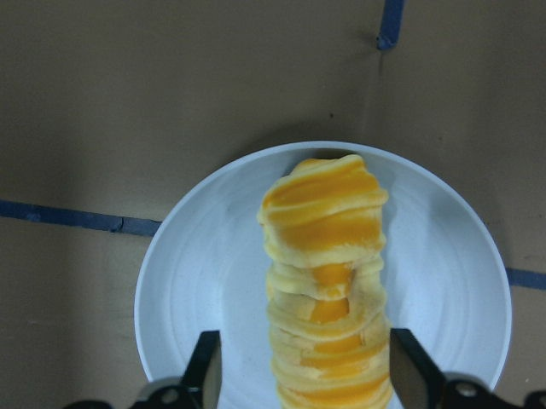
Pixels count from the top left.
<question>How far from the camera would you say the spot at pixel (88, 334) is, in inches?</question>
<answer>9.7 in</answer>
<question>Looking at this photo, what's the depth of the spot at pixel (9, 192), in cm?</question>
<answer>23.2 cm</answer>
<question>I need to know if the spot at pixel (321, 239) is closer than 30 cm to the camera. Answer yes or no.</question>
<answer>yes</answer>
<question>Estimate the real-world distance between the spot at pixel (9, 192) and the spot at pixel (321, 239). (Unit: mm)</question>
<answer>187 mm</answer>
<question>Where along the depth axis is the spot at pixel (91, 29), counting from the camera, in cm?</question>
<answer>21.2 cm</answer>
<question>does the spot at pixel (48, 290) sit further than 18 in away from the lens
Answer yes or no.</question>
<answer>no</answer>
